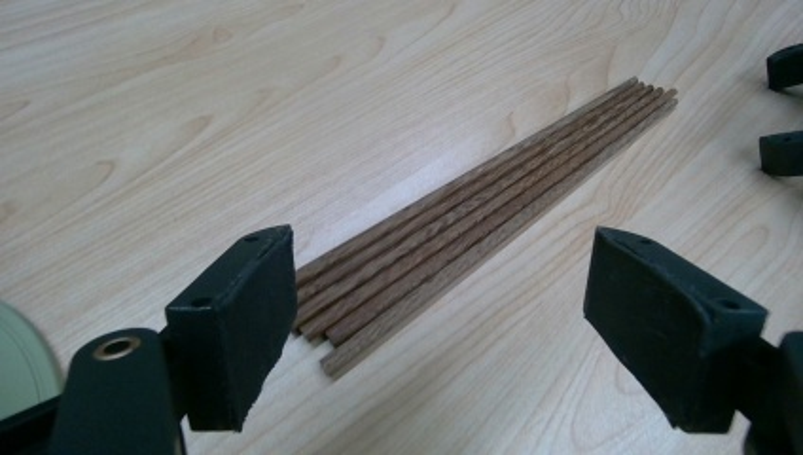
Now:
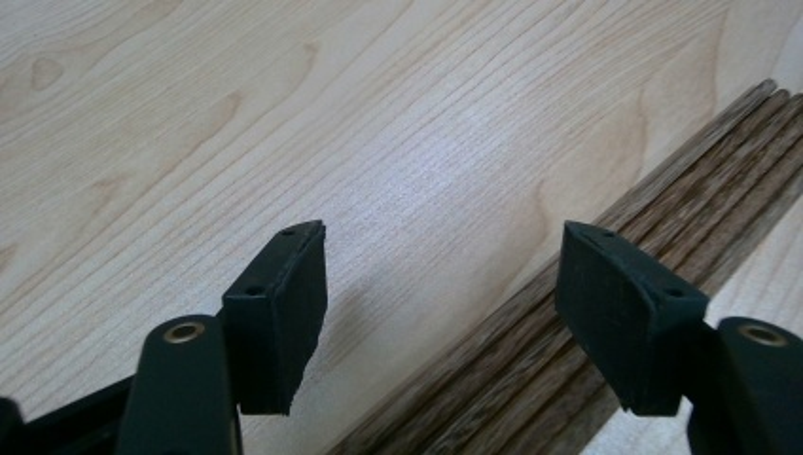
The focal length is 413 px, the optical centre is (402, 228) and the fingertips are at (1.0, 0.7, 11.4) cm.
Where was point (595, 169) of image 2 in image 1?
[541, 109]
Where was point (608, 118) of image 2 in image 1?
[549, 88]
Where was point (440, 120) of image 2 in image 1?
[454, 81]
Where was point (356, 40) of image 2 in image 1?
[407, 38]
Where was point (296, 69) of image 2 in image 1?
[372, 48]
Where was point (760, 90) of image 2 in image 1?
[630, 81]
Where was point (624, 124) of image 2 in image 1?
[557, 91]
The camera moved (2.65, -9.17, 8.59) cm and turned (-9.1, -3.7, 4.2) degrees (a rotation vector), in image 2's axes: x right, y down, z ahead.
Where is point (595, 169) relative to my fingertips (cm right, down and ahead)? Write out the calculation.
In image 1: (541, 109)
Lens distortion: small
Without the rotation = (541, 109) rotated by (9.1, 3.7, -4.2) degrees = (569, 18)
Parallax in y = 18 - 169 = -151 px
Pixels from centre = 18 - 228 = -210 px
Depth = (focal length * move down - pixels from centre * move ahead) / parallax = (413 * (-9.17) - (-210) * 8.59) / (-151) = (-3787.21 - (-1803.9)) / (-151) = -1983.31 / (-151) = 13.1 cm
Right of the camera = (x - centre x) * depth / focal length = (595 - 402) * 13.1 / 413 = 6.1 cm
Down from the camera = (y - centre y) * depth / focal length = (169 - 228) * 13.1 / 413 = -1.9 cm
Offset = (right, down, depth) - fingertips = (6.1, -1.9, 13.1) - (1.0, 0.7, 11.4) = (5.1, -2.6, 1.7) cm
Between the fingers? no
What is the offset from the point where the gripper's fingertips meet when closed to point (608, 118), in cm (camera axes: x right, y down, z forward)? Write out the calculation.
In image 1: (549, 88)
Lens distortion: small
Without the rotation = (549, 88) rotated by (9.1, 3.7, -4.2) degrees = (578, -8)
Parallax in y = -8 - 118 = -126 px
Pixels from centre = -8 - 228 = -236 px
Depth = (focal length * move down - pixels from centre * move ahead) / parallax = (413 * (-9.17) - (-236) * 8.59) / (-126) = (-3787.21 - (-2027.24)) / (-126) = -1759.97 / (-126) = 14.0 cm
Right of the camera = (x - centre x) * depth / focal length = (608 - 402) * 14.0 / 413 = 7.0 cm
Down from the camera = (y - centre y) * depth / focal length = (118 - 228) * 14.0 / 413 = -3.7 cm
Offset = (right, down, depth) - fingertips = (7.0, -3.7, 14.0) - (1.0, 0.7, 11.4) = (6.0, -4.4, 2.6) cm
Between the fingers? no
